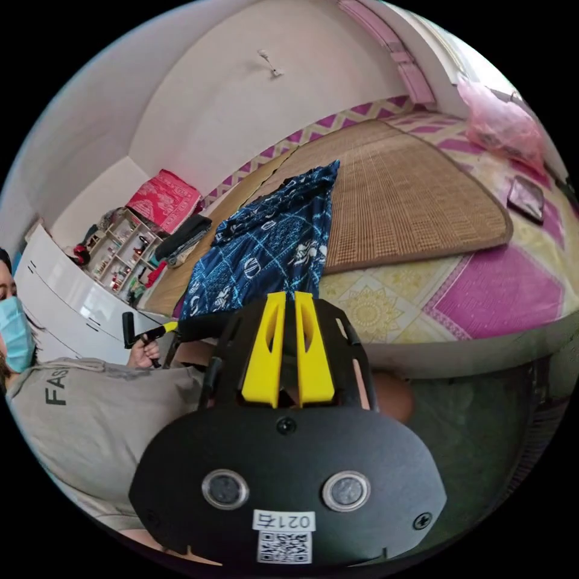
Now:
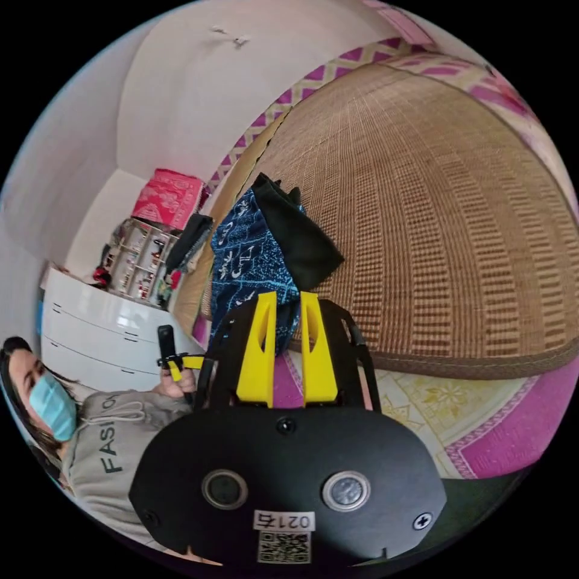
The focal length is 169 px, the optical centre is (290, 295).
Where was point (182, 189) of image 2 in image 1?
[180, 195]
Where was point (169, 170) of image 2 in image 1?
[173, 174]
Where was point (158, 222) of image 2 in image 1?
[149, 220]
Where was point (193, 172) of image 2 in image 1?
[194, 183]
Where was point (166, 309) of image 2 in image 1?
[135, 306]
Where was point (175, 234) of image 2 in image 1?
[161, 236]
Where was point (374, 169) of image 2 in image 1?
[359, 187]
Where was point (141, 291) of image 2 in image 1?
[113, 283]
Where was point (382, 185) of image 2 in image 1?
[363, 194]
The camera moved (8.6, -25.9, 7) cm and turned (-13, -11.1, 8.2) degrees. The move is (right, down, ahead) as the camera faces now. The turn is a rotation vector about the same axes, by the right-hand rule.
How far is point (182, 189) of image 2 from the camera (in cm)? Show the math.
Match in image 1: (180, 195)
Lens distortion: too large to triangulate
Estimated depth ≈ 273.3 cm
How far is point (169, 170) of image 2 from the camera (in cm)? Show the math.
Match in image 1: (173, 174)
Lens distortion: too large to triangulate
Estimated depth ≈ 249.4 cm
